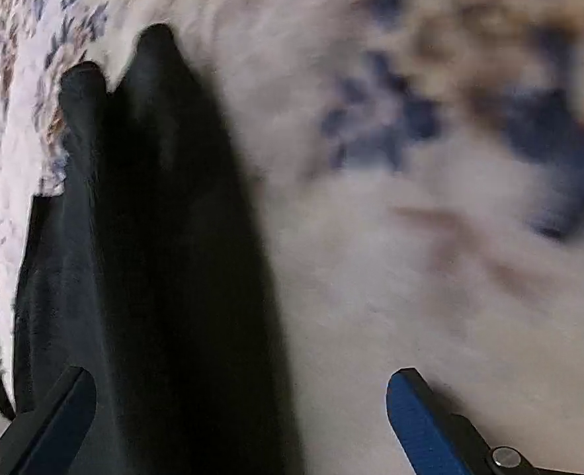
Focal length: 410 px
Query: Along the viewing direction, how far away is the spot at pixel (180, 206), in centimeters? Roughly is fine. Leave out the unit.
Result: 16
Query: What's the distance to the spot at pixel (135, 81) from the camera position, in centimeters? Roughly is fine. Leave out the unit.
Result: 18
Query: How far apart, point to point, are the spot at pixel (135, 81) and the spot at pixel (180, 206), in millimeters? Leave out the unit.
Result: 72
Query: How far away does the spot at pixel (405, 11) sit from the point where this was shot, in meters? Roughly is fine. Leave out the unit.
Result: 0.11
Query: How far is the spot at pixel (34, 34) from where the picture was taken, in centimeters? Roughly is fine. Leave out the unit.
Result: 41
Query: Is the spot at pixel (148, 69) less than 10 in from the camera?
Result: yep
